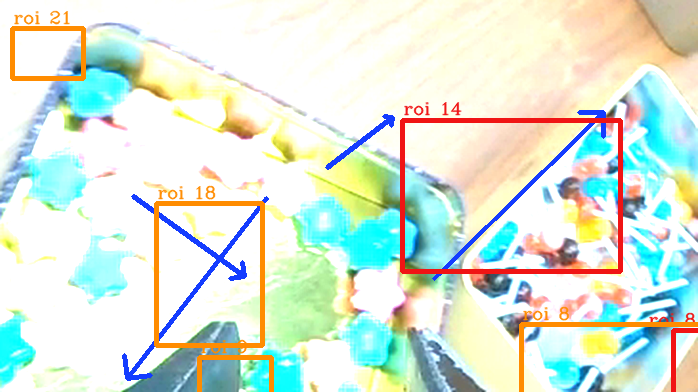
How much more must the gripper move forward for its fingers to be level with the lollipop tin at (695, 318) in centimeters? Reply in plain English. Ignoring sideways offset, the lollipop tin at (695, 318) is ahead of the fingertips along the gripper's pointing direction by 14.0 cm.
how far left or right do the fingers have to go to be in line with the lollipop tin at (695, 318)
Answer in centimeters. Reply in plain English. The arm's lateral step to align the jaws with the lollipop tin at (695, 318) is 18.5 cm to the right.
